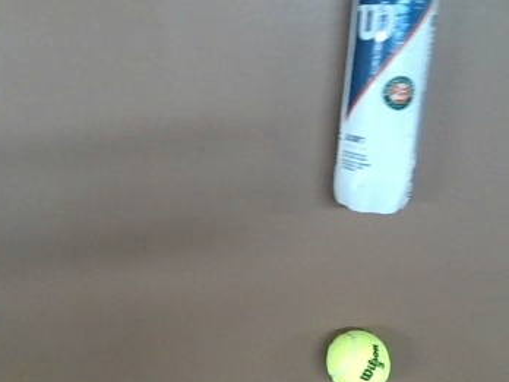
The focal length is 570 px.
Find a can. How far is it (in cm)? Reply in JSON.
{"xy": [394, 22], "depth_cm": 48.7}
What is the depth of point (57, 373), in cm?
69.9
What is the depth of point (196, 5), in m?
0.561
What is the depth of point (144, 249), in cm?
64.1
